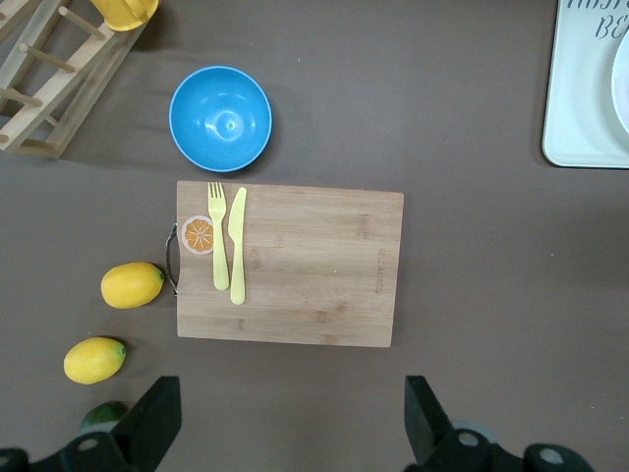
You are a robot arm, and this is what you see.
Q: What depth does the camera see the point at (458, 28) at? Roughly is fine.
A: 53 cm.
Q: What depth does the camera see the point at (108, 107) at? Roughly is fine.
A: 54 cm.
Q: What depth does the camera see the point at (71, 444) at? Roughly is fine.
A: 10 cm.
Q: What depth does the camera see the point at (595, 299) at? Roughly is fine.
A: 59 cm.
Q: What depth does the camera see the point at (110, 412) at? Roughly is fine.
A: 57 cm.
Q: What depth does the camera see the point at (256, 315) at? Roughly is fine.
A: 58 cm.
